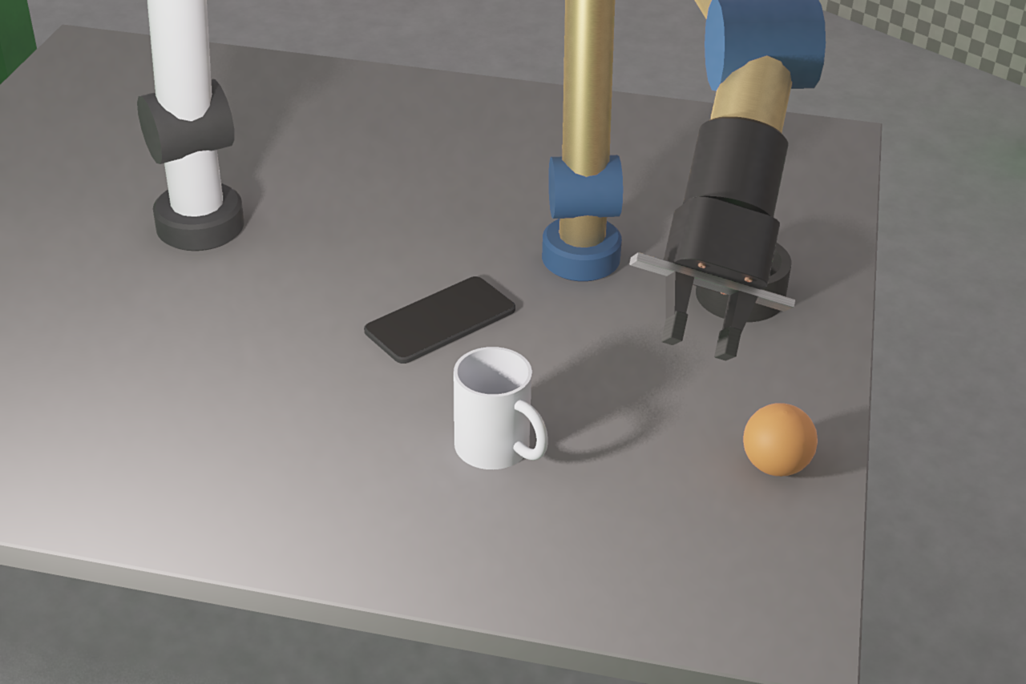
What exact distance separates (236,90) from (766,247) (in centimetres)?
108.7

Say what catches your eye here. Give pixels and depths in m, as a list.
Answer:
- phone (438, 319): 1.510 m
- ball (780, 440): 1.305 m

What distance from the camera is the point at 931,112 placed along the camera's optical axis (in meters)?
3.75

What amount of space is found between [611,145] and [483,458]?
23.61 inches

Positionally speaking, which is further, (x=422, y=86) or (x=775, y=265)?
(x=422, y=86)

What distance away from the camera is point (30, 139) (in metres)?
1.79

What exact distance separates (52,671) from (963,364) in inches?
71.62

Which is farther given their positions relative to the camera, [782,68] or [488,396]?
[488,396]

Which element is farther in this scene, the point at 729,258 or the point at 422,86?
the point at 422,86

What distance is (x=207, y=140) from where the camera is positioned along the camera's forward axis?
5.075 ft

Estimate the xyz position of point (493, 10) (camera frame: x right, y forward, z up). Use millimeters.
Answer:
(-56, 4172, 947)

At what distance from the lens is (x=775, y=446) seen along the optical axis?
1306mm

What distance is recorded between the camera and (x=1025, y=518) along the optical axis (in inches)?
102.87

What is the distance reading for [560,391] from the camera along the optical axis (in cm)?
143.7

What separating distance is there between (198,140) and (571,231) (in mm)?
406

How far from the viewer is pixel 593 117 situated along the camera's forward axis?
149.0 centimetres

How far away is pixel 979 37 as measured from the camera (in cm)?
389.9

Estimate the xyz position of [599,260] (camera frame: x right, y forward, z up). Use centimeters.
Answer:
(9.3, 156.3, 8.7)
